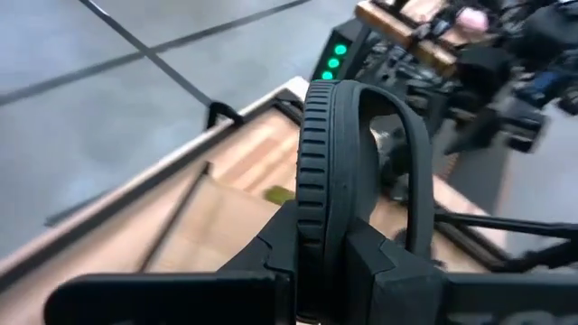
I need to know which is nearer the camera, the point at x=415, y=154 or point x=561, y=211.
the point at x=415, y=154
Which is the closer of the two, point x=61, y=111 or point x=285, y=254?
point x=285, y=254
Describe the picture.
A black gripper with ribbed fingers is held over a light wooden surface with a small green object on it, with a blurry clutter of dark equipment and green lights behind it and a gray floor at the upper left.
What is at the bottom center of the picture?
a black gripper with ribbed fingers
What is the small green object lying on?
a light wooden surface
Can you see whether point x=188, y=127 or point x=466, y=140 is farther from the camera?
point x=188, y=127
